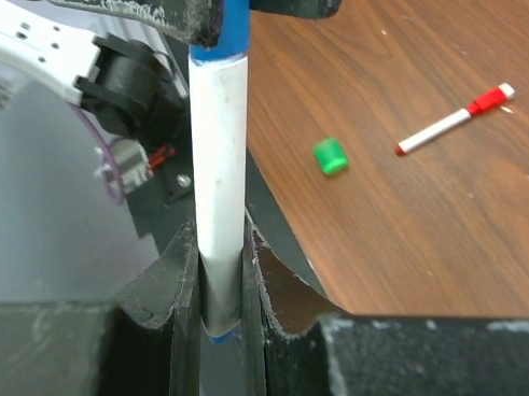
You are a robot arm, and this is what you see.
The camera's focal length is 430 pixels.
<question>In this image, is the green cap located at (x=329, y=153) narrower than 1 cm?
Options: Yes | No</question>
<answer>No</answer>
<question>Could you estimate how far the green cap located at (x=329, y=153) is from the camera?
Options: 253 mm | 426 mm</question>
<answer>426 mm</answer>
